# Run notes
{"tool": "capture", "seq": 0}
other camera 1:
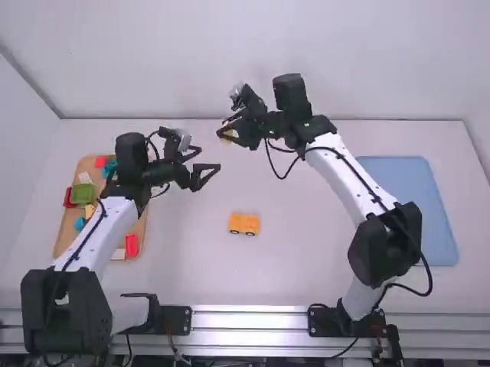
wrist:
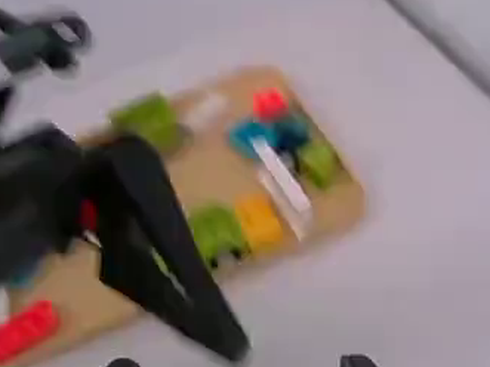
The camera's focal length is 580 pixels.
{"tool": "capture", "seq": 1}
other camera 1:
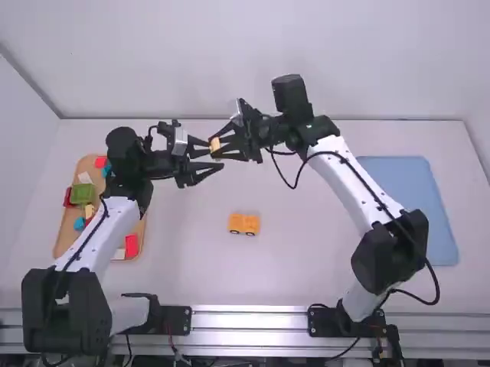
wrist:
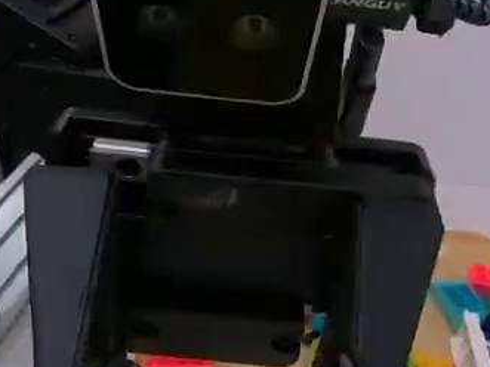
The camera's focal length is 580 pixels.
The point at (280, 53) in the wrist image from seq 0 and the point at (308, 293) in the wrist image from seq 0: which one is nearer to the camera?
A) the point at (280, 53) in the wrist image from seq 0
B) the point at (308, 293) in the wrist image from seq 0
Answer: B) the point at (308, 293) in the wrist image from seq 0
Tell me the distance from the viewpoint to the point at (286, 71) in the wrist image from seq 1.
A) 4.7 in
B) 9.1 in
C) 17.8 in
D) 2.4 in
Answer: A) 4.7 in
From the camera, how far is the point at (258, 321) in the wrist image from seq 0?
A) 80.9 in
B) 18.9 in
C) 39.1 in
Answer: B) 18.9 in
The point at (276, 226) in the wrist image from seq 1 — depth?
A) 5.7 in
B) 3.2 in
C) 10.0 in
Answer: A) 5.7 in
